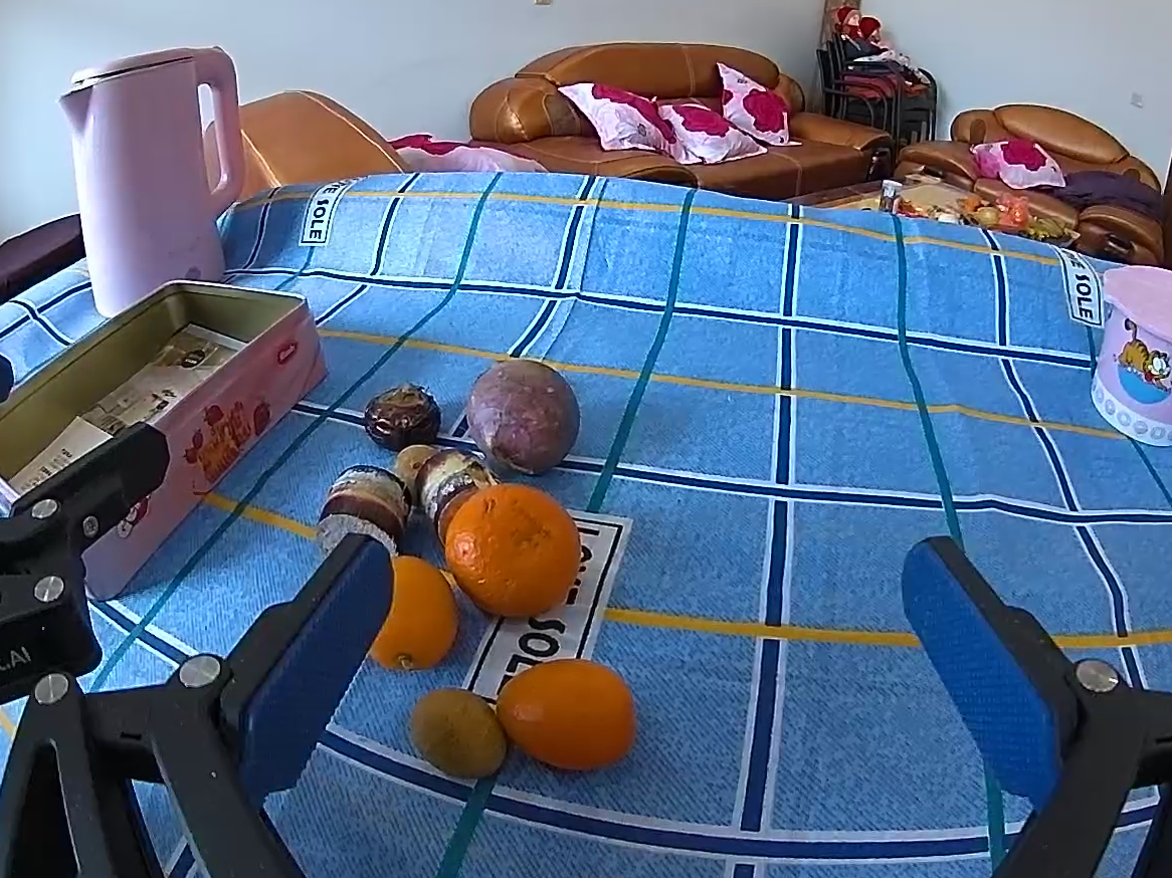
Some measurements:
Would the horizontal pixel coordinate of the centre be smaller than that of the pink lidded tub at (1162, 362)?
yes
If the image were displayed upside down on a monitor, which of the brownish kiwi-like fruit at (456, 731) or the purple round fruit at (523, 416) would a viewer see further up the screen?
the brownish kiwi-like fruit
